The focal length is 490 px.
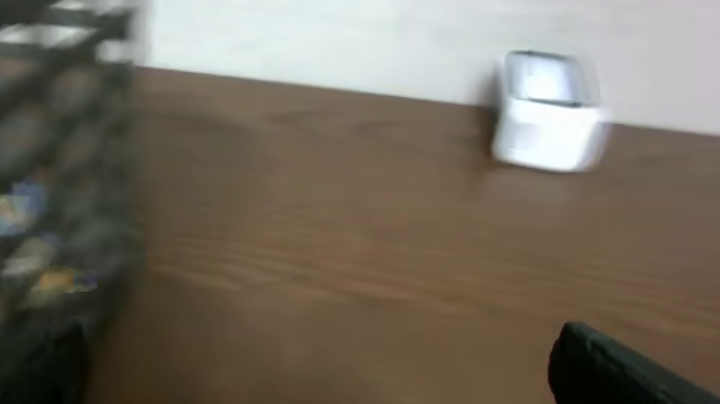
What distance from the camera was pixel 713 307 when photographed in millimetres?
383

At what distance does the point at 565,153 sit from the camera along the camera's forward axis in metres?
0.50

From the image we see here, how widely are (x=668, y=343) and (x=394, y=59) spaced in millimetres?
395

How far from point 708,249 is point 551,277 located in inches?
6.75

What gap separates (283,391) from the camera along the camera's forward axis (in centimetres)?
26.3

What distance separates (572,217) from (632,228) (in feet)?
0.17

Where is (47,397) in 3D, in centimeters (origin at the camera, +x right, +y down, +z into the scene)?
(-5.3, 3.3, 7.9)

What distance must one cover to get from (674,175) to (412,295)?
0.38 meters

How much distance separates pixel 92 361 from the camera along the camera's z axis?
0.25 meters

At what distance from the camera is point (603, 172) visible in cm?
53.2

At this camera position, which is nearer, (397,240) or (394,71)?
(397,240)

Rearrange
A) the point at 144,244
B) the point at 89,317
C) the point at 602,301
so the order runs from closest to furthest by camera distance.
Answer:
the point at 89,317 → the point at 144,244 → the point at 602,301

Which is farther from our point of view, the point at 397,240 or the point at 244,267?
the point at 397,240

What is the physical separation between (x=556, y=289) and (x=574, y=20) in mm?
355

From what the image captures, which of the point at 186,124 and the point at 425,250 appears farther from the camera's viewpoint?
the point at 186,124

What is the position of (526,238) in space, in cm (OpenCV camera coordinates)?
(13.5, 2.9, 41.3)

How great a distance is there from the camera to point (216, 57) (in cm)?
57.2

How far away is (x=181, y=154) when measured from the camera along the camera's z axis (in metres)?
0.43

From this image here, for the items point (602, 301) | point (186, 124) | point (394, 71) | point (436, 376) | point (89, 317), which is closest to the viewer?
point (89, 317)

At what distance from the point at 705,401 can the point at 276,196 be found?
352 millimetres

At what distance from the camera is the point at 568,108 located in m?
0.49

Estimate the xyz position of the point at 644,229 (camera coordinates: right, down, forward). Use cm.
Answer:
(25.1, 2.4, 45.5)

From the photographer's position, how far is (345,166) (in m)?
0.46
